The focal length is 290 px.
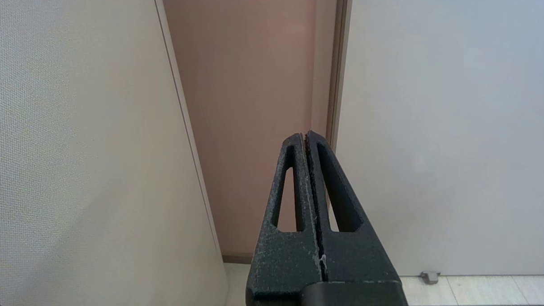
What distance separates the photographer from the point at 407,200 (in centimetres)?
63.9

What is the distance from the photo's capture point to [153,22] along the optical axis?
0.44m

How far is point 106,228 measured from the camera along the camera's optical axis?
33.1 cm

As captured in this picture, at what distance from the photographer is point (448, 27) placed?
444 millimetres

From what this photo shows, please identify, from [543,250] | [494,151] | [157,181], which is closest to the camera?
[157,181]

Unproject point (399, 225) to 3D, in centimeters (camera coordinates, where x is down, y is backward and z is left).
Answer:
(17.3, -68.9, -30.6)

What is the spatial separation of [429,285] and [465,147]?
0.46 m

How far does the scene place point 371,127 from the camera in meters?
0.55

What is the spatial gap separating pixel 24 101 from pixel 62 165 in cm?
6.4

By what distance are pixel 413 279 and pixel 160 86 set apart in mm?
824

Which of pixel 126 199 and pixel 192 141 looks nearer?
pixel 126 199

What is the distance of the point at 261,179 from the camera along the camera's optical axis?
0.74m

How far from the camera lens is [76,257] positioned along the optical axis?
286mm

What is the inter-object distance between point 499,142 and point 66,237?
0.69 meters

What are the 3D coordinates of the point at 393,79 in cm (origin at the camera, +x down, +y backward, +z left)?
(-12.6, -49.6, -20.8)

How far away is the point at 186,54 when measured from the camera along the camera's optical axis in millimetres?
586

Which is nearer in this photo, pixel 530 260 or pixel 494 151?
pixel 494 151

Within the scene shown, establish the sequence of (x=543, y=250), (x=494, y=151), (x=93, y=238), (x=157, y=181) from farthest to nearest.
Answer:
(x=543, y=250) > (x=494, y=151) > (x=157, y=181) > (x=93, y=238)

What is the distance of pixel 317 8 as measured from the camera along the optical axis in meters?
0.51

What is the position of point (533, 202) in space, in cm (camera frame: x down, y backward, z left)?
(11.0, -62.7, -57.8)

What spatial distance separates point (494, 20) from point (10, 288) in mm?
654

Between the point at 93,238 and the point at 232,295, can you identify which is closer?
the point at 93,238

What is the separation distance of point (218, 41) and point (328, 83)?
227 mm
